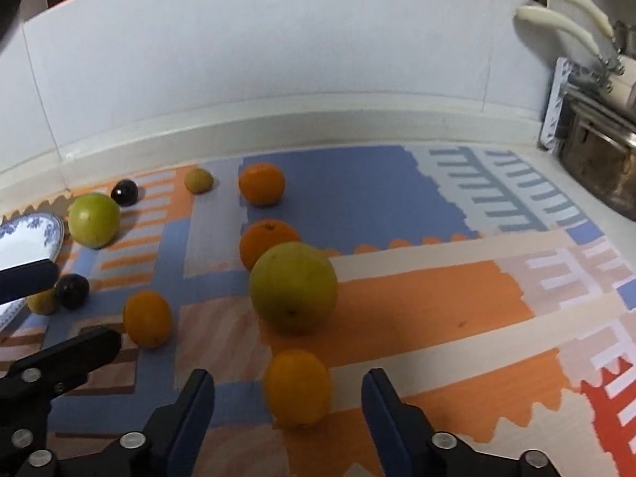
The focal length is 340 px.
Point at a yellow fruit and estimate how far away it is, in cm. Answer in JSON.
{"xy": [296, 381], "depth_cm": 14.2}
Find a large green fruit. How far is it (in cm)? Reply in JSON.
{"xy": [94, 214], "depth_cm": 23.8}
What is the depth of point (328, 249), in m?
0.240
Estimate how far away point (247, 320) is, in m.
0.199
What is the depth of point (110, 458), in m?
0.066
